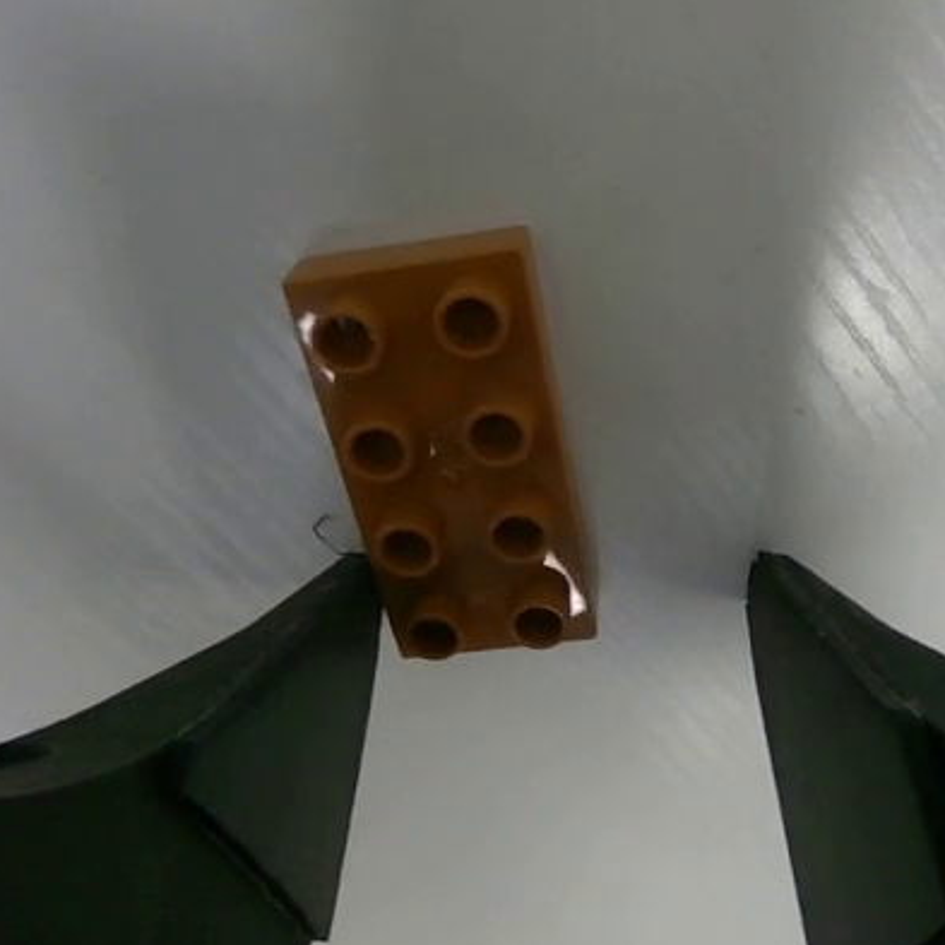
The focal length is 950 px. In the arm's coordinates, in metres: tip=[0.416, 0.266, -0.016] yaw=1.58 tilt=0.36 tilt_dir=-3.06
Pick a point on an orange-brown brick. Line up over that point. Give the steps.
Orange-brown brick: pixel (422, 335)
Where the gripper would land: (562, 569)
Gap right in the image ≈ -0.018 m
Gap up in the image ≈ 0.043 m
Image right, in the arm's axes = (cos(yaw), sin(yaw)) = (cos(1.58), sin(1.58)) = (-0.009, 1.000)
Image up, in the arm's axes = (-sin(yaw), cos(yaw)) = (-1.000, -0.009)
Move = gap right * image right + gap up * image up = -0.018 * (-0.009, 1.000) + 0.043 * (-1.000, -0.009) = (-0.043, -0.018) m
New position = tip + move = (0.416, 0.266) + (-0.043, -0.018) = (0.373, 0.248) m
Distance to move = sqrt((-0.043)^2 + (-0.018)^2) = 0.047 m
Lined up before the move (within 0.02 m)? 0.047 >= 0.02, so no
